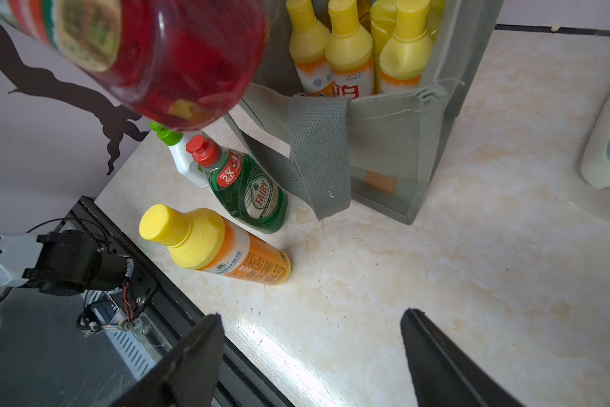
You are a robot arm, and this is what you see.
Operator: From the camera's view, the yellow pump bottle @ (349, 55) is on which side of the orange yellow-capped bottle @ (209, 245): right or left?
A: left
B: right
Robot: B
Operator: After turning the picture upside down, would the yellow pump bottle @ (349, 55) end up nearer the top edge than the orange yellow-capped bottle @ (209, 245)?
A: yes
B: no
Robot: B
Operator: Consider two statements: the yellow pump bottle @ (349, 55) is to the right of the orange yellow-capped bottle @ (209, 245), and the yellow pump bottle @ (349, 55) is to the left of the orange yellow-capped bottle @ (209, 245). Which statement fails, the second claim or the first claim?
A: the first claim
B: the second claim
Robot: B
